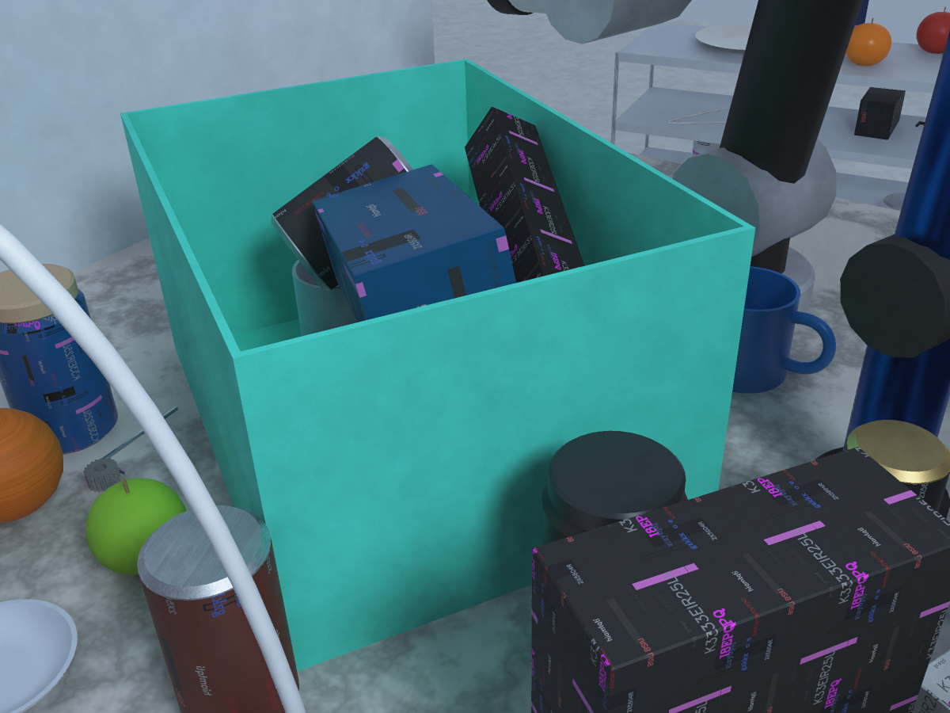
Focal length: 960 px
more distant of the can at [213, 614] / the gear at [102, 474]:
the gear
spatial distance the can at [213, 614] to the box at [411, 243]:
24 cm
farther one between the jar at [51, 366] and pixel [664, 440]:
the jar at [51, 366]
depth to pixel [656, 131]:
197 cm
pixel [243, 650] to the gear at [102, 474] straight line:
27 cm
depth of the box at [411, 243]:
57 cm
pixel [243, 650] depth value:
48 cm
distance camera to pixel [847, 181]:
207 cm
